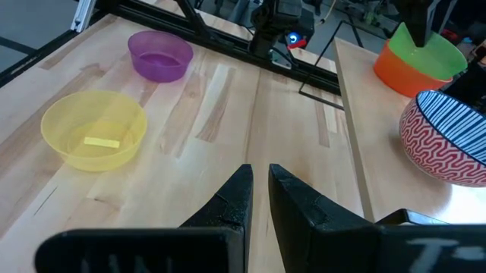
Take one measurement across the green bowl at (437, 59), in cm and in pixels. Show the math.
Real span ≈ 10.6 cm
Edges: (395, 31), (458, 71)
Apparent span = √((458 - 395)² + (71 - 31)²) = 75 px
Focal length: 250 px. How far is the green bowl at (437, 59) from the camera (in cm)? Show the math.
Distance from the camera = focal length × real span / apparent span = 250 × 10.6 / 75 = 35.3 cm
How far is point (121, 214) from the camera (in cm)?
29.0
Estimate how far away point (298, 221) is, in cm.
7.0
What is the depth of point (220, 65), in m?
0.560
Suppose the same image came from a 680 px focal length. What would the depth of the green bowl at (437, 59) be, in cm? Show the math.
Distance from the camera = focal length × real span / apparent span = 680 × 10.6 / 75 = 96.1 cm
